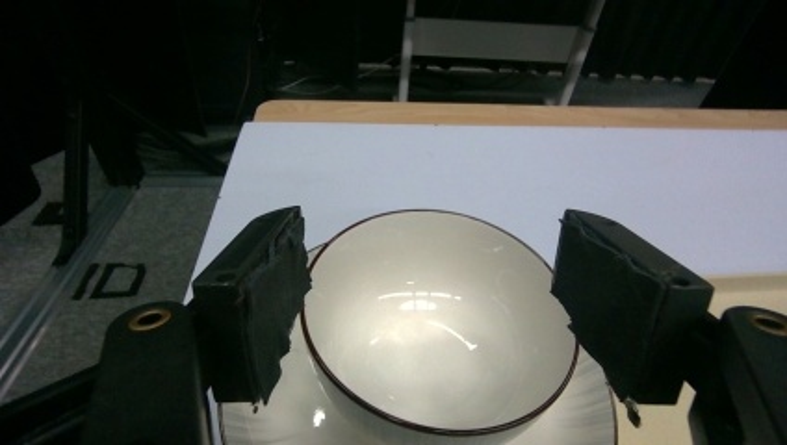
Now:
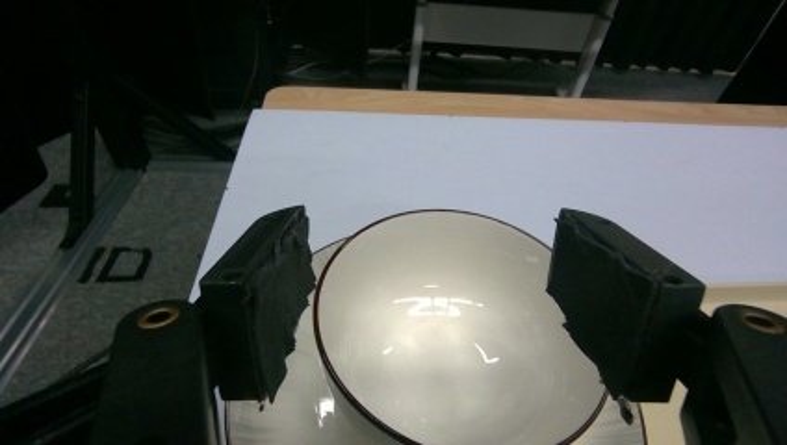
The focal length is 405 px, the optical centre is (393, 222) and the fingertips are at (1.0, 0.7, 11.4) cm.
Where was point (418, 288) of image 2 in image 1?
[401, 284]
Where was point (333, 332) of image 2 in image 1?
[320, 327]
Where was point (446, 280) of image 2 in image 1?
[428, 276]
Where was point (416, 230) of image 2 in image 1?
[398, 230]
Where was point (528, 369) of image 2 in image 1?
[506, 355]
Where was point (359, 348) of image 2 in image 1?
[345, 340]
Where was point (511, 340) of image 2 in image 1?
[490, 329]
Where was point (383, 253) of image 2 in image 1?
[366, 250]
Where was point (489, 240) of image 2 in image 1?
[468, 237]
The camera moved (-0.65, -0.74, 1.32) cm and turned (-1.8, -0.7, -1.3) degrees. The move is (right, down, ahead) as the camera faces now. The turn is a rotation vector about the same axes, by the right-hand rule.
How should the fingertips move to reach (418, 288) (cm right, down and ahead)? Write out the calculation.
In image 1: (401, 284)
Lens distortion: small
With the camera's turn undone = (401, 284) rotated by (1.8, 0.7, 1.3) degrees = (405, 271)
Disparity in y = 271 − 288 = -17 px
Pixels from centre = 271 − 222 = 49 px
Depth = (focal length × move down − pixels from centre × move ahead) / disparity = (405 × (-0.74) − 49 × 1.32) / (-17) = (-299.7 − 64.68) / (-17) = -364.38 / (-17) = 21.4 cm
Right of the camera = (x − centre x) × depth / focal length = (418 − 393) × 21.4 / 405 = 1.3 cm
Down from the camera = (y − centre y) × depth / focal length = (288 − 222) × 21.4 / 405 = 3.5 cm
From the fingertips = (right, down, depth) − fingertips = (1.3, 3.5, 21.4) − (1.0, 0.7, 11.4) = (0.3, 2.8, 10.0) cm
Between the fingers? no
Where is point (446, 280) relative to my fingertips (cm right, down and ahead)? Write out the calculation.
In image 1: (428, 276)
Lens distortion: small
With the camera's turn undone = (428, 276) rotated by (1.8, 0.7, 1.3) degrees = (432, 264)
Disparity in y = 264 − 280 = -16 px
Pixels from centre = 264 − 222 = 42 px
Depth = (focal length × move down − pixels from centre × move ahead) / disparity = (405 × (-0.74) − 42 × 1.32) / (-16) = (-299.7 − 55.44) / (-16) = -355.14 / (-16) = 22.2 cm
Right of the camera = (x − centre x) × depth / focal length = (446 − 393) × 22.2 / 405 = 2.9 cm
Down from the camera = (y − centre y) × depth / focal length = (280 − 222) × 22.2 / 405 = 3.2 cm
From the fingertips = (right, down, depth) − fingertips = (2.9, 3.2, 22.2) − (1.0, 0.7, 11.4) = (1.9, 2.5, 10.8) cm
Between the fingers? no
